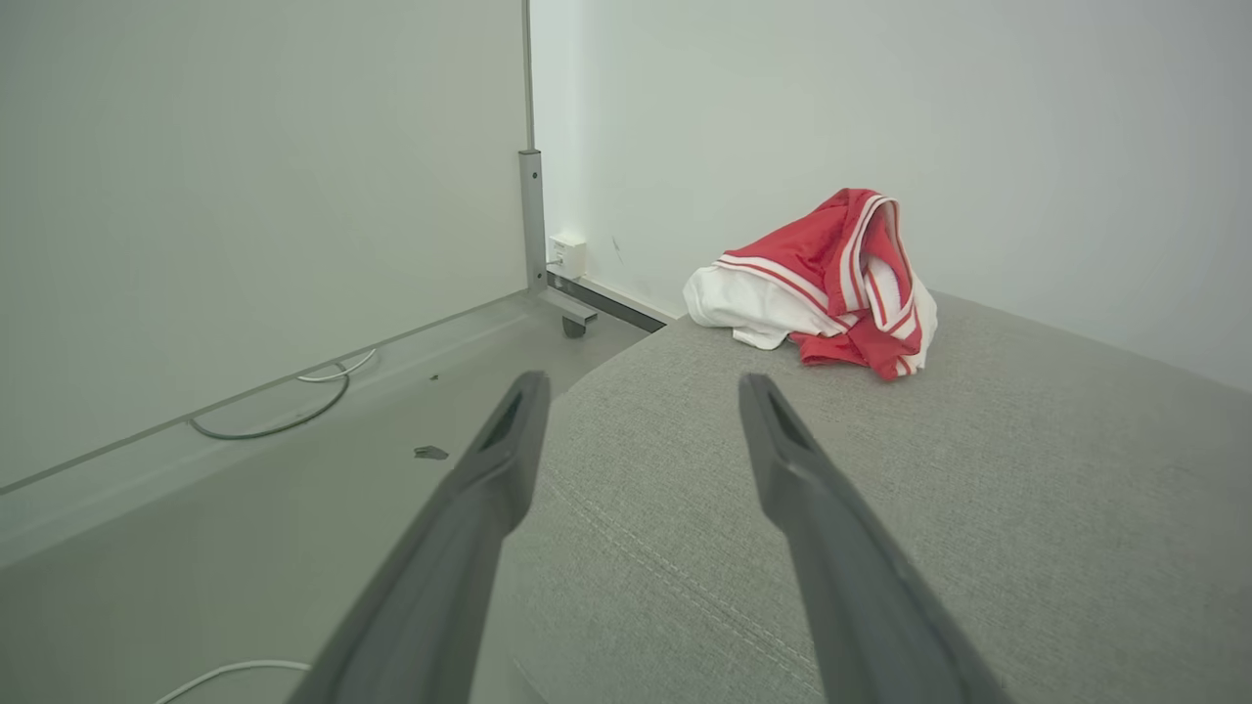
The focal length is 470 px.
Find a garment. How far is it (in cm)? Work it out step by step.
Position in the image: (819, 285)
Opposite edges: (732, 335), (910, 269)
Apparent size = sqrt((910 - 732)^2 + (335 - 269)^2) = 190 px
Actual size ≈ 14.1 cm
Depth = focal length * actual size / apparent size = 470 * 14.1 / 190 = 34.9 cm
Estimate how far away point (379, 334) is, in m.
0.824
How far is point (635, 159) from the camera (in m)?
0.938
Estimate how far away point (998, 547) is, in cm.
23.9
